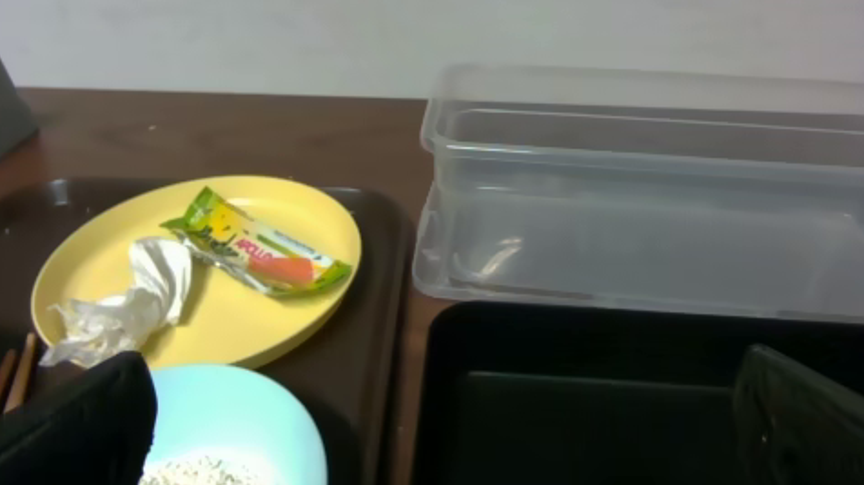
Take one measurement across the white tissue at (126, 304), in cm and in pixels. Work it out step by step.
Real size ≈ 9.4 cm
Edges: (52, 364), (190, 254)
Apparent size = √((190 − 52)² + (364 − 254)²) = 176 px
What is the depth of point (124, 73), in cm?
62.3
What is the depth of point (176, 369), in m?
0.246
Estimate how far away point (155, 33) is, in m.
0.600
